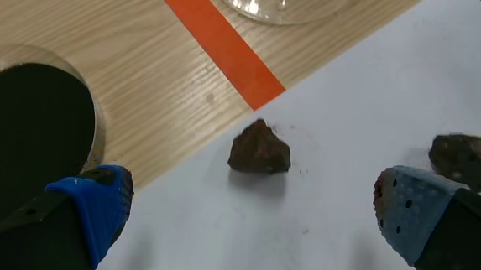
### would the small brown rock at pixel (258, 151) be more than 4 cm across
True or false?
False

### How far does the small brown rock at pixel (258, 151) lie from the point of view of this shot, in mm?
132

